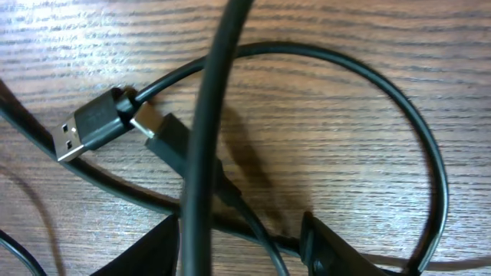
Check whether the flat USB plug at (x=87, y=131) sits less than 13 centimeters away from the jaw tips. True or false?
true

